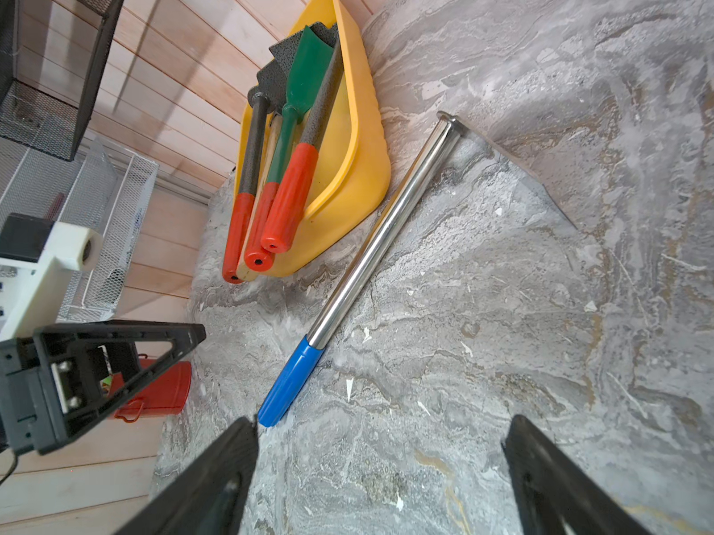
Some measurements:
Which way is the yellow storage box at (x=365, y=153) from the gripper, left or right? left
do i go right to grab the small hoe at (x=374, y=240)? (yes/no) no
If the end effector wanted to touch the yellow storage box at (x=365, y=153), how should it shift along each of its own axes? left by 1.8 cm, up by 4.9 cm, forward by 23.3 cm
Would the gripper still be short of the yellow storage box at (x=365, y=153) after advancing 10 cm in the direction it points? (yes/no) yes
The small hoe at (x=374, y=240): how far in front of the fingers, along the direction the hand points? 20.6 cm
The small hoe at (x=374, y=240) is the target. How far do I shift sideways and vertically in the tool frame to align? left by 1.1 cm, down by 2.2 cm
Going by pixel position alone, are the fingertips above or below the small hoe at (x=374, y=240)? below
